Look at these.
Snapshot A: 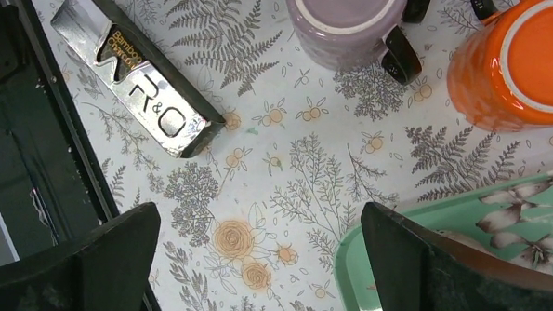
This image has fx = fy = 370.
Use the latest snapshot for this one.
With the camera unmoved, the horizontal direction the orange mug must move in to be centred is left.
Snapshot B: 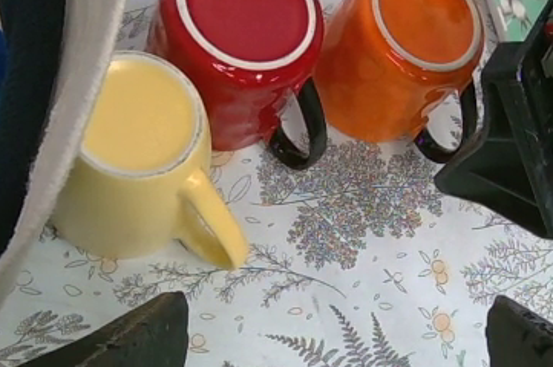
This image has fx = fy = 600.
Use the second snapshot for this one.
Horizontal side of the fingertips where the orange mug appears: right
